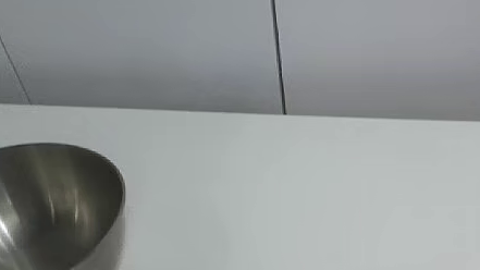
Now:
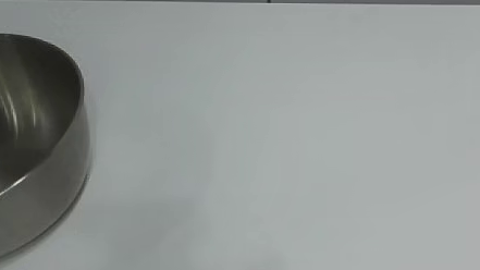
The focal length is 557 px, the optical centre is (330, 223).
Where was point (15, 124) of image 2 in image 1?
[53, 217]
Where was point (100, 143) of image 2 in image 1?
[131, 236]
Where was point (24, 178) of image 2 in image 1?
out of view
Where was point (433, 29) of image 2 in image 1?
[429, 142]
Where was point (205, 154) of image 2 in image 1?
[224, 248]
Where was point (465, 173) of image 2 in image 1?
out of view
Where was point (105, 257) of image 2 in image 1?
out of view
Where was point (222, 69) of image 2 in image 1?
[242, 172]
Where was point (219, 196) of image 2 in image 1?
out of view
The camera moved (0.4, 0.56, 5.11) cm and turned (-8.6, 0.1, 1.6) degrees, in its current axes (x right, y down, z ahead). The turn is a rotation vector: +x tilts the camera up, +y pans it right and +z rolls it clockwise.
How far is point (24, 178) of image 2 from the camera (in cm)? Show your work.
Match in image 1: out of view, so can't triangulate
Depth by eye: about 32.5 cm
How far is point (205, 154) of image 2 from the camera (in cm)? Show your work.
Match in image 1: (224, 248)
Lens distortion: small
Without the rotation = (224, 248) rotated by (8.6, -0.1, -1.6) degrees = (222, 167)
Parallax in x = 222 - 205 = 17 px
Pixels from centre = 222 - 330 = -108 px
Depth = (focal length * move right - pixels from centre * move ahead) / parallax = (557 * 0.4 - (-108) * 5.11) / 17 = (222.8 - (-551.88)) / 17 = 774.68 / 17 = 45.6 cm
